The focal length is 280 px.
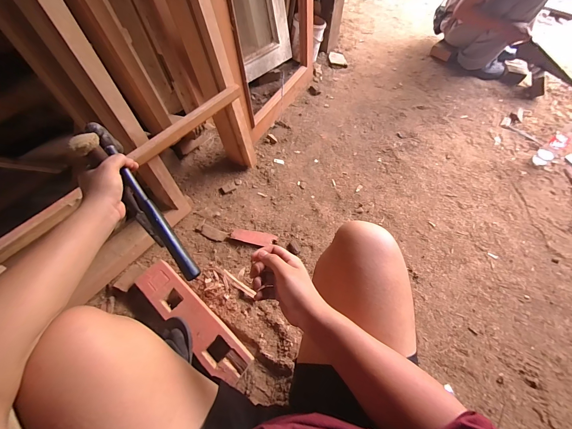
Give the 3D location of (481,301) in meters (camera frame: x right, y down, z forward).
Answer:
(0.619, 0.276, 0.874)

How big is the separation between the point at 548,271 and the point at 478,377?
1.578ft

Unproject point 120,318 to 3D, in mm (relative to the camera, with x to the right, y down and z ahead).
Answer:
(-227, 143, 378)

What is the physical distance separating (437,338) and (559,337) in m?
0.362

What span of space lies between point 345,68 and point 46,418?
1.738 m

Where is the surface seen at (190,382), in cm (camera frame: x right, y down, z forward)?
(-14.1, 24.9, 40.8)

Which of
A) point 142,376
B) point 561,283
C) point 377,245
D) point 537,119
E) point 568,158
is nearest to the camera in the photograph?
point 142,376

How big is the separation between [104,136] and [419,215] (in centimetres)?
100.6

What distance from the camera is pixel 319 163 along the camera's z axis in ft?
3.849

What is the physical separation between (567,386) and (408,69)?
4.887ft

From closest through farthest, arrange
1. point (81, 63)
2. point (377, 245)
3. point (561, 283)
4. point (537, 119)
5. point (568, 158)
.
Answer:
point (377, 245) → point (81, 63) → point (561, 283) → point (568, 158) → point (537, 119)

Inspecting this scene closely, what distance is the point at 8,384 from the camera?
0.281m

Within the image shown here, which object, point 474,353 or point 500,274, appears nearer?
point 474,353

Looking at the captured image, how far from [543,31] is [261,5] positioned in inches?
77.70

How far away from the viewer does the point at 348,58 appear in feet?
5.235

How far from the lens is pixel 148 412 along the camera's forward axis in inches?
13.28

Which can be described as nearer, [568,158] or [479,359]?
[479,359]

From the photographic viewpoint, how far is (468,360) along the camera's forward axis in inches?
30.41

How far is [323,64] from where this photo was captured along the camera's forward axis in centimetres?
154.5

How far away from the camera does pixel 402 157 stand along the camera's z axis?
1209 millimetres

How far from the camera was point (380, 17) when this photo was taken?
181.1 centimetres

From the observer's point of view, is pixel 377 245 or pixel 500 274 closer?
pixel 377 245

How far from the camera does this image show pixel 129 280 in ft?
2.658
